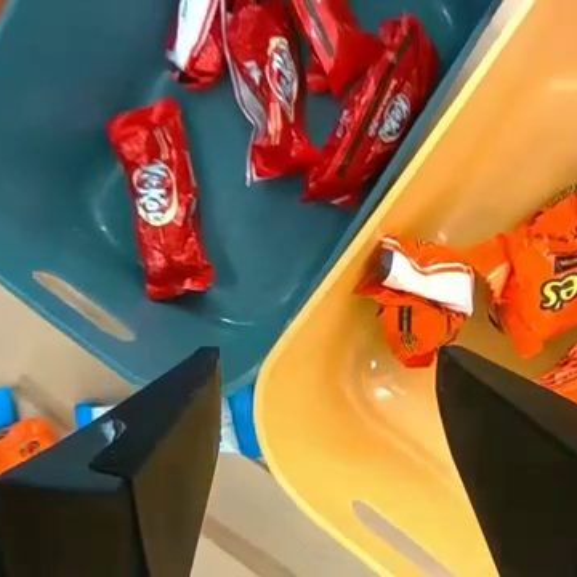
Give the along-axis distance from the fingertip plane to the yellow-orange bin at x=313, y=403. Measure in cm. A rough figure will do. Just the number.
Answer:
7
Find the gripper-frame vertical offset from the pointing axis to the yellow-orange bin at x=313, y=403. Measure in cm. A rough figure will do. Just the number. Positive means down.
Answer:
5
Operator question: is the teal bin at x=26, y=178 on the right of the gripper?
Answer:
No.
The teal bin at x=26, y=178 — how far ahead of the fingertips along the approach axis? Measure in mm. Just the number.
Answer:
121
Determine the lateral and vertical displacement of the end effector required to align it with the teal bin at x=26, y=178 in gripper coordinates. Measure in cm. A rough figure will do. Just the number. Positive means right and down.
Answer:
(-12, -2)
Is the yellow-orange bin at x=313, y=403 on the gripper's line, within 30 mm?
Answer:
No.
